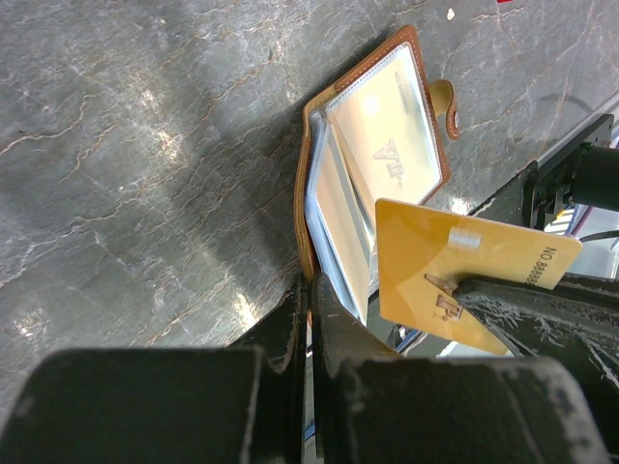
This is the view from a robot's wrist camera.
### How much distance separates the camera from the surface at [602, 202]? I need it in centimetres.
around 38.0 centimetres

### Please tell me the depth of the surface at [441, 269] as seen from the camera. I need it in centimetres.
around 12.8 centimetres

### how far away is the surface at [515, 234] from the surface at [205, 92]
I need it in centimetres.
around 12.1 centimetres

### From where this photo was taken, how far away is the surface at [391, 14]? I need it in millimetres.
around 196 millimetres

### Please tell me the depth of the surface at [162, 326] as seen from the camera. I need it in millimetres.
around 166 millimetres

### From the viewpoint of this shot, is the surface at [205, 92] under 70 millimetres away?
no

